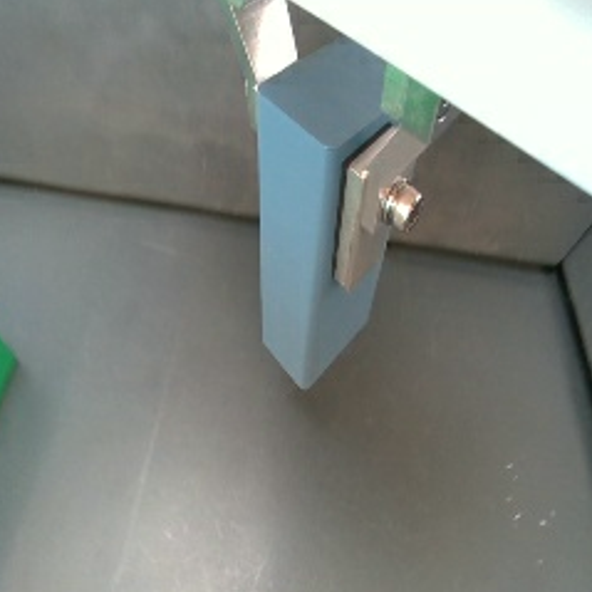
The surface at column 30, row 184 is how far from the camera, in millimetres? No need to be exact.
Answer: Approx. 296 mm.
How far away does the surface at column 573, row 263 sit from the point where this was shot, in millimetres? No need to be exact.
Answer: Approx. 264 mm.
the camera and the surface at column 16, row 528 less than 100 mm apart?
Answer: No.
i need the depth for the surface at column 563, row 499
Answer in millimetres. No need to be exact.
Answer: Approx. 203 mm.
